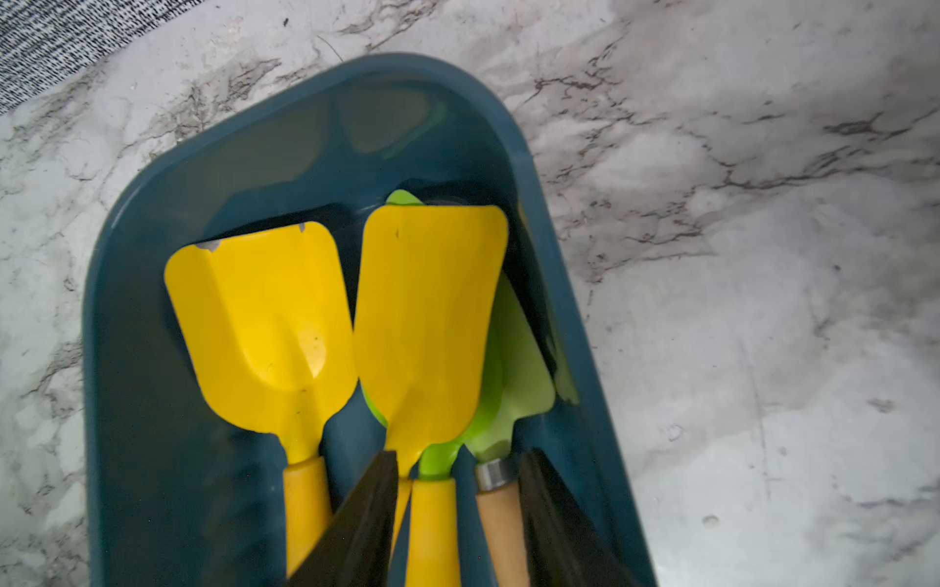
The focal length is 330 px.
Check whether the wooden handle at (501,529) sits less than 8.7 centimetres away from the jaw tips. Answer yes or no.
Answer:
yes
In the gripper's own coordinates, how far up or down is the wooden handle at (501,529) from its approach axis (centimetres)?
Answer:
3.6 centimetres down
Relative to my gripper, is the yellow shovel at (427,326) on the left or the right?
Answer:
left
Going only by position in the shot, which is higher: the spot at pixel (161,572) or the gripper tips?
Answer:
the gripper tips
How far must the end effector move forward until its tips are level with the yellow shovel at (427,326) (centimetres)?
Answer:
3.6 centimetres
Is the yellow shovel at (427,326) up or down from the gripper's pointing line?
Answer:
up
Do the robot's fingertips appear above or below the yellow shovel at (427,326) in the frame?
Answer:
below
